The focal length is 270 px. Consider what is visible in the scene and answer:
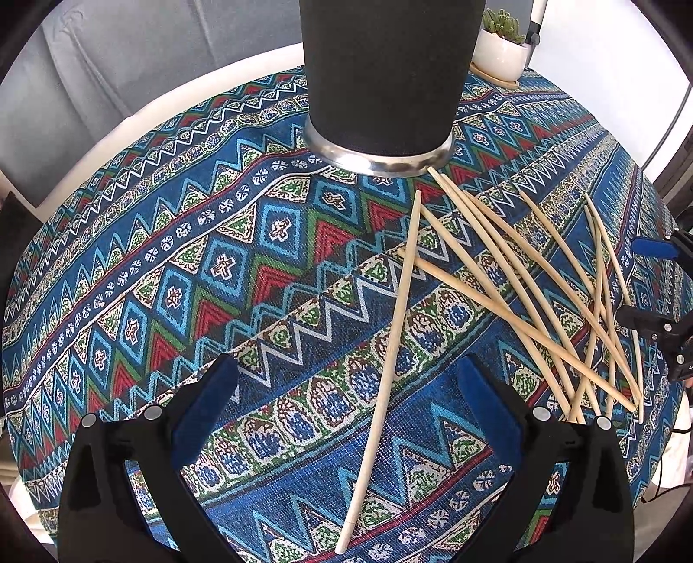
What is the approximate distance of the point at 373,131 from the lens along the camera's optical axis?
13.8cm

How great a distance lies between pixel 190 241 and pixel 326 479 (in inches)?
5.82

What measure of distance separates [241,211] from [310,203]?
0.140ft

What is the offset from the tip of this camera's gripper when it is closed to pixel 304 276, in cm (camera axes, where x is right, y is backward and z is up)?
(-2.0, 0.0, 3.8)

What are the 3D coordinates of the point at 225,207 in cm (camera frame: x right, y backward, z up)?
(-7.6, -15.1, 4.7)

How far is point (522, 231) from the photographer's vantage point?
0.141 m

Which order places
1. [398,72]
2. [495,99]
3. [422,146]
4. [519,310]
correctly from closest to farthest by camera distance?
[398,72]
[519,310]
[422,146]
[495,99]

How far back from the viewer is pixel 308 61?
116mm

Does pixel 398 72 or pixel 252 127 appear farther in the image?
pixel 252 127

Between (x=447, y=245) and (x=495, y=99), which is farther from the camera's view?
(x=495, y=99)

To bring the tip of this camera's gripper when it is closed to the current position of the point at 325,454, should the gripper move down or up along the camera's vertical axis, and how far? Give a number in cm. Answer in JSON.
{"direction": "down", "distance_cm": 3.9}

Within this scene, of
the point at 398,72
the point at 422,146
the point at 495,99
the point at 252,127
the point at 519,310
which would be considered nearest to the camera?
the point at 398,72

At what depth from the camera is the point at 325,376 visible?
0.364ft

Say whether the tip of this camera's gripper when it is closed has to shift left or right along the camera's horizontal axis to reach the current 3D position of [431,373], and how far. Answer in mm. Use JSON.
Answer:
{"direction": "right", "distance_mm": 39}

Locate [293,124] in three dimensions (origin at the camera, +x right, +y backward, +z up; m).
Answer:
(-0.042, -0.185, 0.127)

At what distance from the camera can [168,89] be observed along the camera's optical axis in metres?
0.238

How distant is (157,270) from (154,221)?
43 mm

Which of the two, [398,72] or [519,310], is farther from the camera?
[519,310]

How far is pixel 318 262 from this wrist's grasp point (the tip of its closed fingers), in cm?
4.7

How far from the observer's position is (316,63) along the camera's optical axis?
11.1cm

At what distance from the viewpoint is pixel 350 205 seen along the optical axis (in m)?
0.149

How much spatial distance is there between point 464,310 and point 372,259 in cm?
5.3

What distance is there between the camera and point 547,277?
129 millimetres

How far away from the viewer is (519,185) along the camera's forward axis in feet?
0.523

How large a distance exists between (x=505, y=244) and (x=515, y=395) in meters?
0.093

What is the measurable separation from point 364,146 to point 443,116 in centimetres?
5.6

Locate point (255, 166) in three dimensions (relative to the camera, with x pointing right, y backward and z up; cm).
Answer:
(-5.9, -15.8, 7.6)
